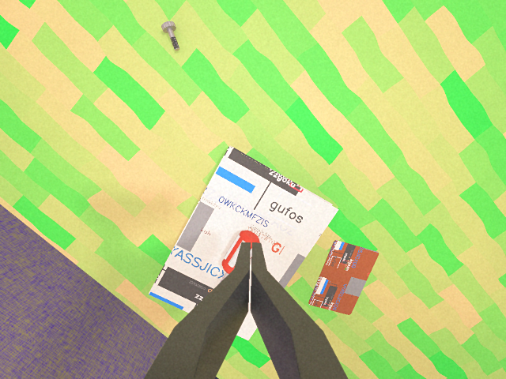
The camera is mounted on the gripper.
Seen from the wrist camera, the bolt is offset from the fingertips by 71 mm to the left.
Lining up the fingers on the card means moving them 104 mm to the right and 88 mm down.
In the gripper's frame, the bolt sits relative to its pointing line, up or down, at 158 mm up.
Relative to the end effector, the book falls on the left.
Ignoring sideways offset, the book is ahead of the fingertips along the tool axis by 99 mm.
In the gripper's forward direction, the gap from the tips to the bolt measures 106 mm.
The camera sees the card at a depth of 274 mm.
